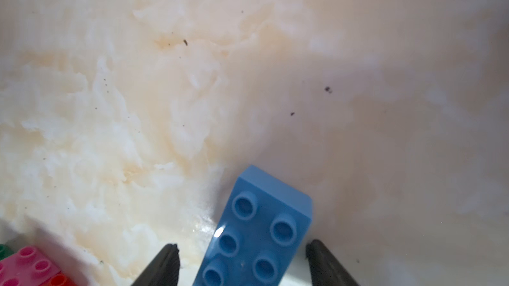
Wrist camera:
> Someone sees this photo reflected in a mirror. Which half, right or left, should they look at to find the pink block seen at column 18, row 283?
Right.
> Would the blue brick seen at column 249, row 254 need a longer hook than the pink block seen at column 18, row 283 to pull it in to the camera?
No.
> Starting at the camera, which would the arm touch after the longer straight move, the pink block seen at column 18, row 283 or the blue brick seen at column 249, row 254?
The pink block.
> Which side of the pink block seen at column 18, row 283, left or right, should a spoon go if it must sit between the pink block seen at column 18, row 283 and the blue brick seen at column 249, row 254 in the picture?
Right.
